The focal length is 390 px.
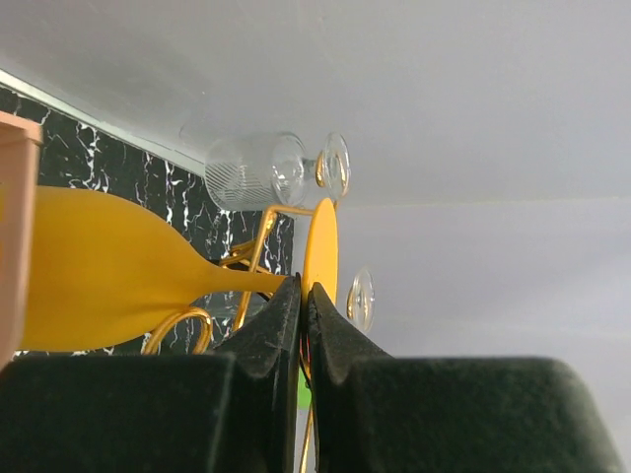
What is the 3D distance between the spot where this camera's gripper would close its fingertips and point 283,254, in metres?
0.693

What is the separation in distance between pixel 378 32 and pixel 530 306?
58.8cm

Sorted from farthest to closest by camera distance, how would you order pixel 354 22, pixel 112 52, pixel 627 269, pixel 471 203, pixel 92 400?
pixel 471 203
pixel 627 269
pixel 112 52
pixel 354 22
pixel 92 400

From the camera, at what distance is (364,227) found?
0.890 metres

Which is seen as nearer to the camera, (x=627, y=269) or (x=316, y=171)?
(x=316, y=171)

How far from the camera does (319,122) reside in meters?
0.513

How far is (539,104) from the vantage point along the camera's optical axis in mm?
441

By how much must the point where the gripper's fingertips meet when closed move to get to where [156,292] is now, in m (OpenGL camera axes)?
(-0.062, -0.003, -0.012)

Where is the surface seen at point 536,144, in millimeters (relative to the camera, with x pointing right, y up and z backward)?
(319, 132, -534)

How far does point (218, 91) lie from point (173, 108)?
0.070m

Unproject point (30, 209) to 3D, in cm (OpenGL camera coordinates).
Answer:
(-9.4, 1.0, -12.9)

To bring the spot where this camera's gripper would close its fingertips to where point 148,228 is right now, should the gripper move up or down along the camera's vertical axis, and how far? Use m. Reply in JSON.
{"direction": "up", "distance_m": 0.024}

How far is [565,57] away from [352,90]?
0.208 metres

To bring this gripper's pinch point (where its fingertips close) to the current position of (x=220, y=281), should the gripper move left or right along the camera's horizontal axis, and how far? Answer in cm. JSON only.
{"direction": "left", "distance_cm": 3.6}

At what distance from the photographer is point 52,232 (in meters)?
0.152

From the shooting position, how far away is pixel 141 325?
0.542ft

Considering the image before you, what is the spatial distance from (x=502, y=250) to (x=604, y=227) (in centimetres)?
17.2

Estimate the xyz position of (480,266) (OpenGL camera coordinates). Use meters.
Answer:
(0.341, -0.054, -0.761)

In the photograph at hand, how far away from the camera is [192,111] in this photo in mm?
474

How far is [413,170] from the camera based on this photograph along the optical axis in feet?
2.190

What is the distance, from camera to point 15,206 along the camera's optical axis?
4.97 inches

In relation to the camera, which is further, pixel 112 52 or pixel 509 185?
pixel 509 185

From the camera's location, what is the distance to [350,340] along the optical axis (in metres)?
0.086

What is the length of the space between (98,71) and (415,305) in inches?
26.49

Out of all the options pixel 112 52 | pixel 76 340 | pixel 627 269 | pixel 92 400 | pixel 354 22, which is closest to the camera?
pixel 92 400

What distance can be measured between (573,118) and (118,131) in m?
0.555
